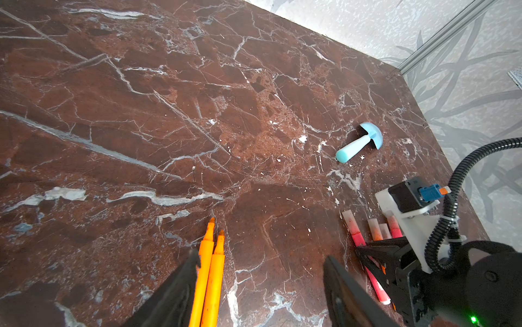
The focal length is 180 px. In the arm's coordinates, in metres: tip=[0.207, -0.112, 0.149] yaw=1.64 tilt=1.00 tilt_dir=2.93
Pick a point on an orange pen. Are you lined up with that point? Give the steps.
Orange pen: pixel (218, 268)
Going straight down, the gripper lands at: (210, 266)
Offset right in the image ≈ 0.009 m
Offset up in the image ≈ -0.003 m
Image right, in the arm's axes = (cos(yaw), sin(yaw)) = (cos(1.64), sin(1.64)) = (-0.069, 0.998)
Image up, in the arm's axes = (-sin(yaw), cos(yaw)) = (-0.998, -0.069)
Move = offset right × image right + offset up × image up = 0.009 × (-0.069, 0.998) + (-0.003) × (-0.998, -0.069) = (0.002, 0.009) m
New position = tip + move = (0.207, -0.112) + (0.002, 0.009) = (0.209, -0.103) m
Distance to move = √(0.002² + 0.009²) = 0.009 m
Lined up (within 0.02 m)? 0.009 < 0.02, so yes
